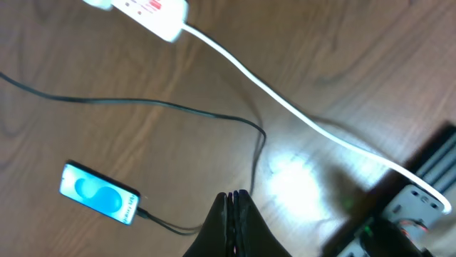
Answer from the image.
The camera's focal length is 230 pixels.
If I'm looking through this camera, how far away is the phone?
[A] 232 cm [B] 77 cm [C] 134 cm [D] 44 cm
[D] 44 cm
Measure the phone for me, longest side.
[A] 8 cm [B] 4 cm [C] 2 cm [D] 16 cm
[D] 16 cm
